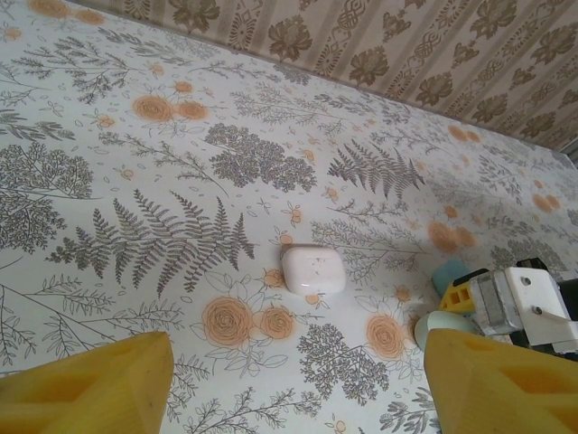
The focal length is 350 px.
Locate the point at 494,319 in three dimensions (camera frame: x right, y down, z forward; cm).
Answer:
(13.8, 7.0, 23.8)

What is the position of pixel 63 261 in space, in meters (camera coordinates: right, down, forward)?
(-0.167, 0.032, 0.255)

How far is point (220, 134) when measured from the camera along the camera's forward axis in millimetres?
390

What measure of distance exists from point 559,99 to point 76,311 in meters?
0.855

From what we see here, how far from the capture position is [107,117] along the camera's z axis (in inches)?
13.48

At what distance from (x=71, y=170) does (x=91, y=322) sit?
0.135 m

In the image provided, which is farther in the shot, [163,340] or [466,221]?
[466,221]

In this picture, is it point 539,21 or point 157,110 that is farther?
point 539,21

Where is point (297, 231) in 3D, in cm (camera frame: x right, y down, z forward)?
(0.6, 1.3, 35.5)

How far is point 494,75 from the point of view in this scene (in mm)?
619

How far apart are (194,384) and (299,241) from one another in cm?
15.8

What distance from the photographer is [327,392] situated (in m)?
0.274

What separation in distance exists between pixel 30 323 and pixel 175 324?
0.299 ft

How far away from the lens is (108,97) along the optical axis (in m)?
0.358

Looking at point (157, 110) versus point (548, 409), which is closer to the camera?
point (548, 409)

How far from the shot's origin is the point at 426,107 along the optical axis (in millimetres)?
662

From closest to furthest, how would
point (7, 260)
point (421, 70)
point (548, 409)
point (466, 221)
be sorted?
point (548, 409) < point (7, 260) < point (466, 221) < point (421, 70)

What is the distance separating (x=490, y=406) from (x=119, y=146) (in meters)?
0.346

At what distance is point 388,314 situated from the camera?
1.116ft

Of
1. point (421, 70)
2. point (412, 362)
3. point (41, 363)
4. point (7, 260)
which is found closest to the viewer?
point (41, 363)

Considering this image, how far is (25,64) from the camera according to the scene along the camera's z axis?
0.341 m

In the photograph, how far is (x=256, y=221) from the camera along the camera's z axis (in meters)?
0.341

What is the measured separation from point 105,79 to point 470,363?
41.9 cm
